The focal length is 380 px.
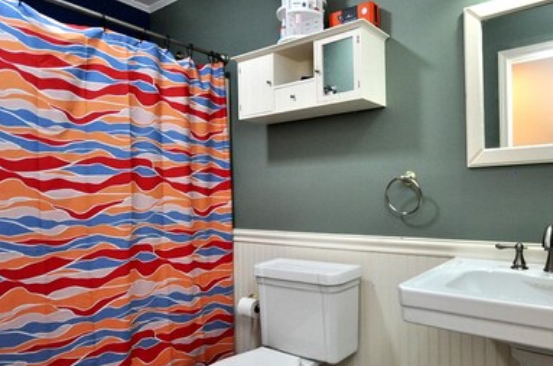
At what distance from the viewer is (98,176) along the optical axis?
1.79 meters

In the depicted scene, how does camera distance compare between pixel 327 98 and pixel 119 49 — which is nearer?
pixel 327 98

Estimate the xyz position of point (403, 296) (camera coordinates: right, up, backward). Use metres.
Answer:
(0.36, -0.32, -1.03)

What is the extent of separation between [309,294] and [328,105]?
0.80 metres

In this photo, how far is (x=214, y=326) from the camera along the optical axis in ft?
7.06

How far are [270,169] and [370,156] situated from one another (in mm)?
610

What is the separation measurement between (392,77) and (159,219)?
1296 mm

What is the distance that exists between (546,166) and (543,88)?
0.89ft

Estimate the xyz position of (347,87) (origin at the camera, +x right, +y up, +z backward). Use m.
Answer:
(0.30, 0.39, -1.54)

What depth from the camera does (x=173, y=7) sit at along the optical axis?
104 inches

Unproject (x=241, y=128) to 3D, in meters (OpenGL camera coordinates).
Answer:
(-0.18, 0.31, -2.23)

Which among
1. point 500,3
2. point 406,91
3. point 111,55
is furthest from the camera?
point 111,55

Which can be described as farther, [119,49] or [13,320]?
[119,49]

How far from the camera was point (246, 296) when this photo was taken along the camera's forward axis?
7.09ft

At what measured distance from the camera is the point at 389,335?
1545 mm

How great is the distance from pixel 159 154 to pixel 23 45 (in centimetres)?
65

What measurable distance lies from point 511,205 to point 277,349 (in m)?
1.15

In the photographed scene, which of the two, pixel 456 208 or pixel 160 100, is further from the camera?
pixel 160 100

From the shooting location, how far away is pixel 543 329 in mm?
799

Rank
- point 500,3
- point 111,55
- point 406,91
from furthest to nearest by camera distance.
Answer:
point 111,55 → point 406,91 → point 500,3

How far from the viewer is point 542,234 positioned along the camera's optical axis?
1187mm

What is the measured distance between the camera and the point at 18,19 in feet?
5.35

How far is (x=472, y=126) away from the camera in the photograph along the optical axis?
1.32 m
